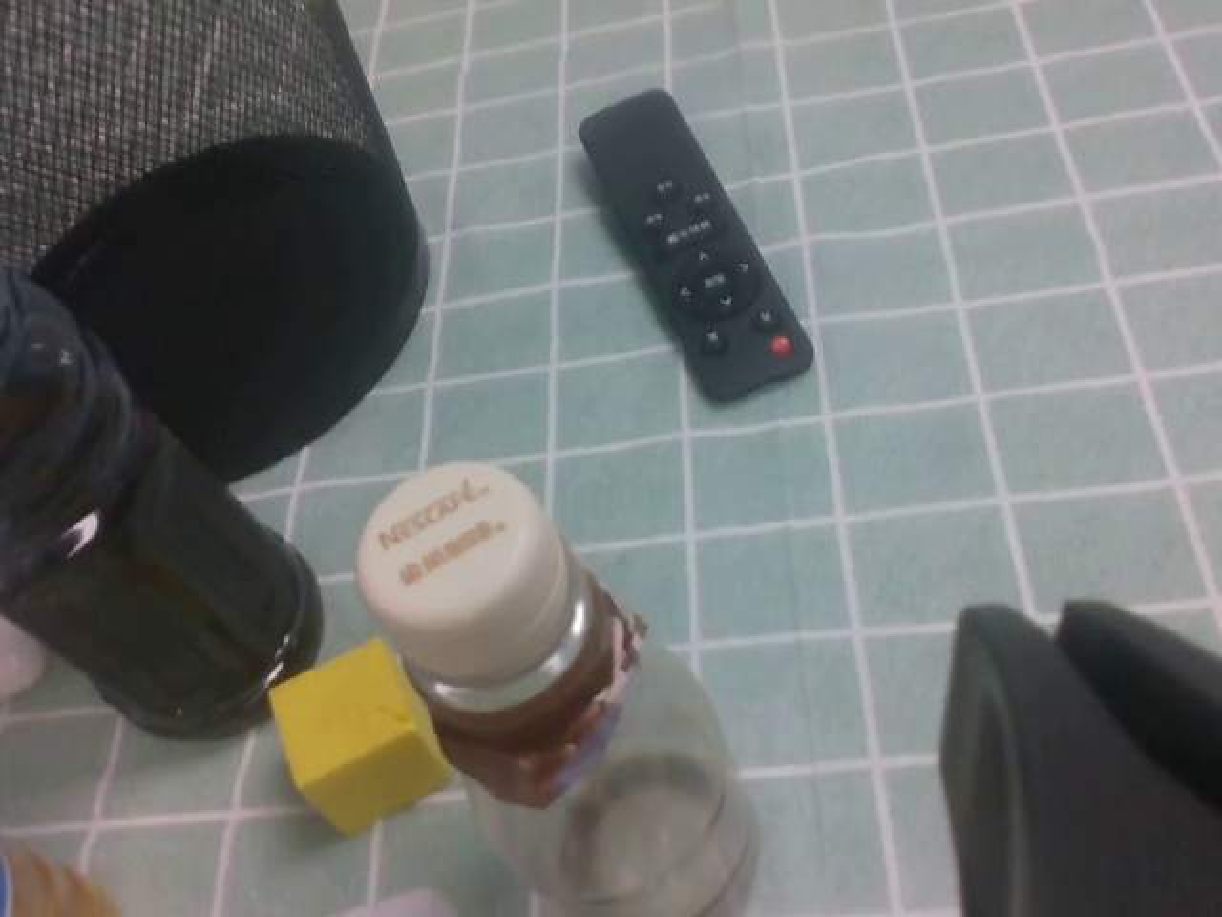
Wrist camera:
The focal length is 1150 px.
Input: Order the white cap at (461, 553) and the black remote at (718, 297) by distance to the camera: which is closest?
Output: the white cap
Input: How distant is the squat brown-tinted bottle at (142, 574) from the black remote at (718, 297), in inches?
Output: roughly 8.7 inches
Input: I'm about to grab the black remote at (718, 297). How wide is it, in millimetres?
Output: roughly 41 millimetres
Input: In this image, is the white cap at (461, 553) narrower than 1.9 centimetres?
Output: no
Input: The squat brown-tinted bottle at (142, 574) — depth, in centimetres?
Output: roughly 31.5 centimetres
